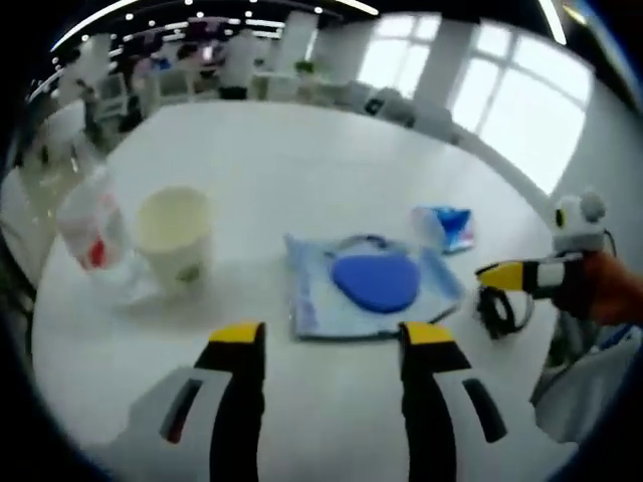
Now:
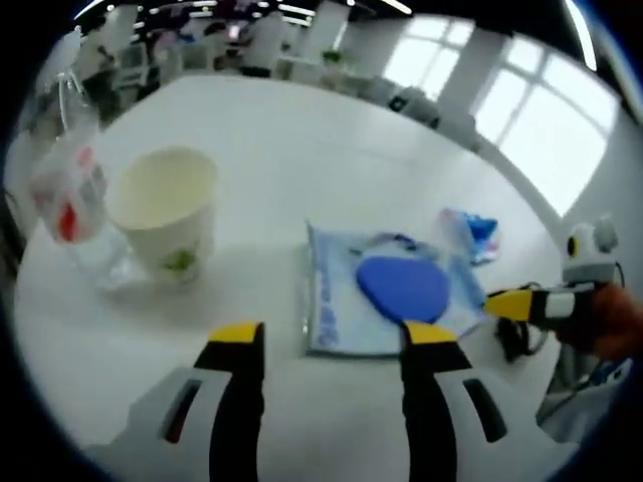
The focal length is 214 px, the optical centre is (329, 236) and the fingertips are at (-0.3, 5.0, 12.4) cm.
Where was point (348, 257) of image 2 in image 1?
[323, 260]
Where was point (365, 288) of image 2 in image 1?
[340, 284]
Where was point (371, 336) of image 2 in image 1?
[348, 322]
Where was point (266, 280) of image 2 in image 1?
[257, 284]
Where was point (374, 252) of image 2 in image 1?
[347, 253]
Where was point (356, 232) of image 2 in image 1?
[329, 238]
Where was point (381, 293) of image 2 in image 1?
[355, 287]
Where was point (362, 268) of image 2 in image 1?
[336, 268]
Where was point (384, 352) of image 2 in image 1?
[360, 335]
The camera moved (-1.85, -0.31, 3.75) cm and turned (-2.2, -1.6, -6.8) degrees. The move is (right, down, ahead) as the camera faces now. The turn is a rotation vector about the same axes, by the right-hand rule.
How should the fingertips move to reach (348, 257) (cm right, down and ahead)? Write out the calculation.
Same point in image 1: (323, 260)
Lens distortion: small
With the camera's turn undone = (323, 260) rotated by (2.2, 1.6, 6.8) degrees = (327, 251)
Shift in x = 327 - 348 = -21 px
Pixels from centre = 327 - 329 = -2 px
Depth = (focal length * move right - pixels from centre * move ahead) / shift = (214 * (-1.85) - (-2) * 3.75) / (-21) = (-395.9 - (-7.5)) / (-21) = -388.4 / (-21) = 18.5 cm
Right of the camera = (x - centre x) * depth / focal length = (348 - 329) * 18.5 / 214 = 1.6 cm
Down from the camera = (y - centre y) * depth / focal length = (257 - 236) * 18.5 / 214 = 1.8 cm
From the fingertips = (right, down, depth) - fingertips = (1.6, 1.8, 18.5) - (-0.3, 5.0, 12.4) = (1.9, -3.2, 6.1) cm
If I closed now, would that point be between the fingertips? no
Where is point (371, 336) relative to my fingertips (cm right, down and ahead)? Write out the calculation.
Same point in image 1: (348, 322)
Lens distortion: too large to triangulate
Depth by eye ~ 14.6 cm
Right of the camera ~ 3.1 cm
Down from the camera ~ 7.5 cm
From the fingertips = (right, down, depth) - fingertips = (3.1, 7.5, 14.6) - (-0.3, 5.0, 12.4) = (3.4, 2.5, 2.2) cm
If I closed now, would that point be between the fingertips? no
